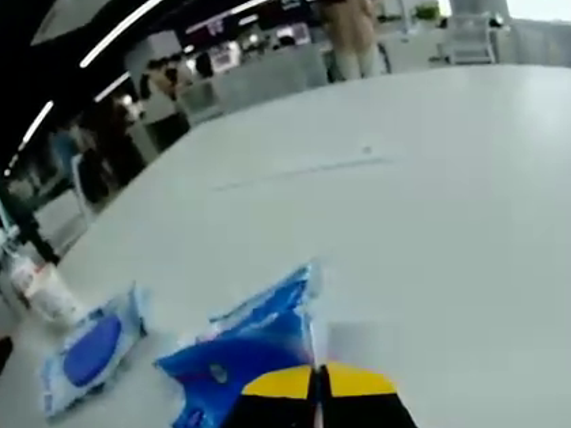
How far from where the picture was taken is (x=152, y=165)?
87.3 cm

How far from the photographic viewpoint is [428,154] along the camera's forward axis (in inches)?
13.16

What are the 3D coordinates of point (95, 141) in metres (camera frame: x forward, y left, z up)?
(3.496, 2.798, 1.104)

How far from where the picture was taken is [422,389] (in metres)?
0.131

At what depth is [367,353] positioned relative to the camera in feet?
0.543

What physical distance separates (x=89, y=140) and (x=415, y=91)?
14.319 ft

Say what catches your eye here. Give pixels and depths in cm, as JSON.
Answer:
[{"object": "flat packet", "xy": [93, 351], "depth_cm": 24.0}, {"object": "small blue packet", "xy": [235, 345], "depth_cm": 14.2}, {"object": "white table", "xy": [500, 189], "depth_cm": 23.4}]

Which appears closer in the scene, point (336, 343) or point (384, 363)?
point (384, 363)

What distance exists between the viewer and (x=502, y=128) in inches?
12.93

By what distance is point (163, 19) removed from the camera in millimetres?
3054

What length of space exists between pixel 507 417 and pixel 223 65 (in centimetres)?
387.1

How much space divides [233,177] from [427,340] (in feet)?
1.335

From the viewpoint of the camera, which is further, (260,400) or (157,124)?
(157,124)

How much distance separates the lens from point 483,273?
17.5 cm

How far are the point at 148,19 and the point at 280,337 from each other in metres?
4.483

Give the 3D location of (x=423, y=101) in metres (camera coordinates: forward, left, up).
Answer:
(0.503, -0.271, 0.233)

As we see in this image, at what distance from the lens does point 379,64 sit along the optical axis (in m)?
2.530

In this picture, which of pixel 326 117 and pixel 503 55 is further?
pixel 503 55
